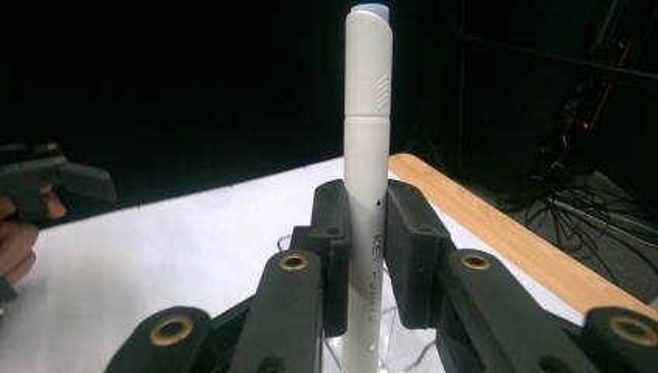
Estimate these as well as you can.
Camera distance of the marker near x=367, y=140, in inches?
Its depth is about 3.1 inches.
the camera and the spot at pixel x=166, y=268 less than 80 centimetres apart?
yes
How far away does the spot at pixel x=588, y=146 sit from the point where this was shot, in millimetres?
Roughly 1835 millimetres.
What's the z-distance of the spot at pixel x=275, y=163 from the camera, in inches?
Around 42.3 inches.
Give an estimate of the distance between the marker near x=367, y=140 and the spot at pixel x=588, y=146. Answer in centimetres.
That's roughly 226.8 centimetres.
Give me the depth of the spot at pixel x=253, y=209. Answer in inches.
Depth: 18.8 inches.
